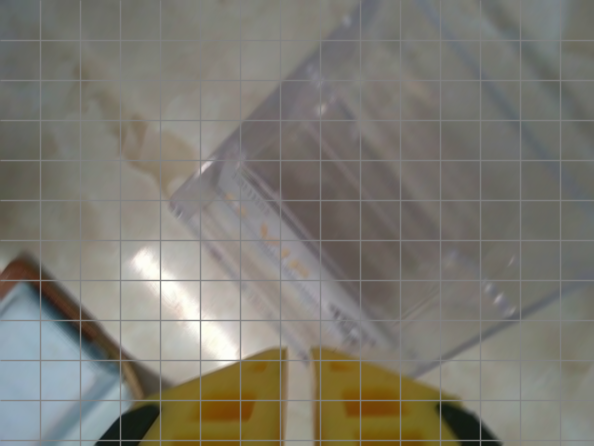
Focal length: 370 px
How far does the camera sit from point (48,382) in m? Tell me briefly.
Measured from the camera, point (48,382) is 0.18 metres away.
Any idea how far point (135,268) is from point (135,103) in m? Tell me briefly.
Straight-line distance, point (135,268) to point (135,103): 0.08 metres.
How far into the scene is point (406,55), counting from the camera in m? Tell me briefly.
Point (406,55) sits 0.16 metres from the camera.
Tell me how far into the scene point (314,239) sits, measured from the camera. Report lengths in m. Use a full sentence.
Relative to the camera, point (314,239) sits at a depth of 0.17 metres.
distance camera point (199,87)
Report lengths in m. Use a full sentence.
In this image, the depth of point (199,87) is roughly 0.17 metres.
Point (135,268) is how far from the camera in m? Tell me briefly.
Judging by eye, point (135,268) is 0.18 metres from the camera.
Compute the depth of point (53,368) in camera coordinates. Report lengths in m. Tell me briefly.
Point (53,368) has a depth from the camera of 0.18 metres.
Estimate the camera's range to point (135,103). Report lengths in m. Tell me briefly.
The depth of point (135,103) is 0.17 metres.
